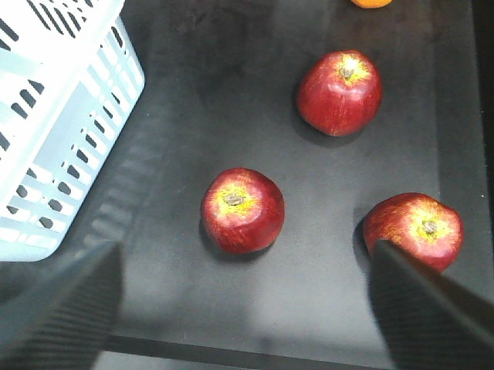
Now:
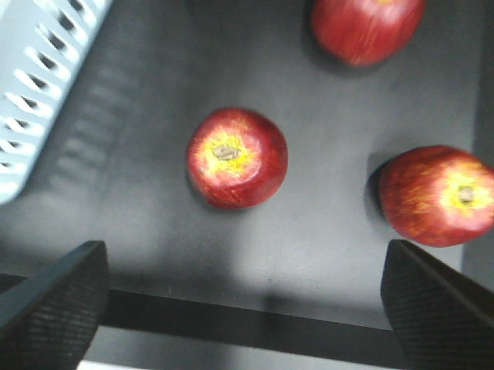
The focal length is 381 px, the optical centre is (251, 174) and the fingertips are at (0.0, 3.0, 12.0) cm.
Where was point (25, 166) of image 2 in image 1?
[64, 224]
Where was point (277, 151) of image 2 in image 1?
[275, 199]
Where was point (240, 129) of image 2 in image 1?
[244, 181]
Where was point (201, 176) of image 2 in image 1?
[214, 218]
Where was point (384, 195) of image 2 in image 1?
[367, 237]
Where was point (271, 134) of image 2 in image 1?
[269, 186]
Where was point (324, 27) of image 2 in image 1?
[307, 106]
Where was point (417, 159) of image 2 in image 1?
[388, 203]
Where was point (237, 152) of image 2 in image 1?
[243, 199]
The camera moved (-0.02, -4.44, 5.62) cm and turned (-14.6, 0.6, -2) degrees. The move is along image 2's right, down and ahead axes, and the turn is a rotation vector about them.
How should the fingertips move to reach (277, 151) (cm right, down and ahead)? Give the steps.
In image 1: (275, 199)
Lens distortion: small
Without the rotation = (275, 199) rotated by (14.6, -0.6, 2) degrees = (272, 102)
Parallax in y = 102 - 151 = -49 px
Pixels from centre = 102 - 174 = -72 px
Depth = (focal length · move down - pixels from centre · move ahead) / parallax = (381 · (-4.44) - (-72) · 5.62) / (-49) = (-1691.64 - (-404.64)) / (-49) = -1287 / (-49) = 26.3 cm
Right of the camera = (x - centre x) · depth / focal length = (277 - 251) · 26.3 / 381 = 1.8 cm
Down from the camera = (y - centre y) · depth / focal length = (151 - 174) · 26.3 / 381 = -1.6 cm
From the fingertips = (right, down, depth) - fingertips = (1.8, -1.6, 26.3) - (0.0, 3.0, 12.0) = (1.8, -4.6, 14.3) cm
Is that point where the fingertips would close? no
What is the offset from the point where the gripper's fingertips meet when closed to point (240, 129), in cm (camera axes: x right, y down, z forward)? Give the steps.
In image 1: (244, 181)
Lens distortion: small
Without the rotation = (244, 181) rotated by (14.6, -0.6, 2) degrees = (241, 82)
Parallax in y = 82 - 129 = -47 px
Pixels from centre = 82 - 174 = -92 px
Depth = (focal length · move down - pixels from centre · move ahead) / parallax = (381 · (-4.44) - (-92) · 5.62) / (-47) = (-1691.64 - (-517.04)) / (-47) = -1174.6 / (-47) = 25.0 cm
Right of the camera = (x - centre x) · depth / focal length = (240 - 251) · 25.0 / 381 = -0.7 cm
Down from the camera = (y - centre y) · depth / focal length = (129 - 174) · 25.0 / 381 = -3.0 cm
From the fingertips = (right, down, depth) - fingertips = (-0.7, -3.0, 25.0) - (0.0, 3.0, 12.0) = (-0.7, -6.0, 13.0) cm
Is that point where the fingertips would close? no
